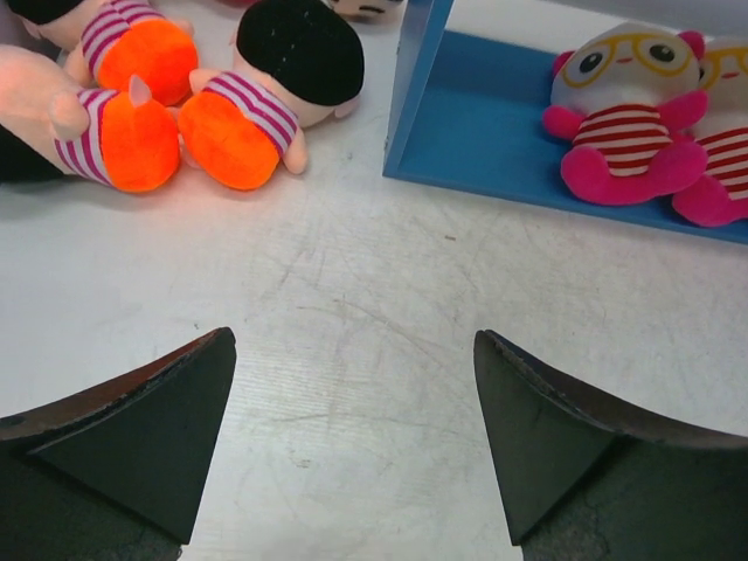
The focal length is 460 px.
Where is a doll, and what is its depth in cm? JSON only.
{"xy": [715, 201], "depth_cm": 41.1}
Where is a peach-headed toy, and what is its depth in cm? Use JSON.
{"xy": [115, 139], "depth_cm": 33.0}
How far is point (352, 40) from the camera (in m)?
0.389
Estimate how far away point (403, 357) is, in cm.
37.9
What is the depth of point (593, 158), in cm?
39.4
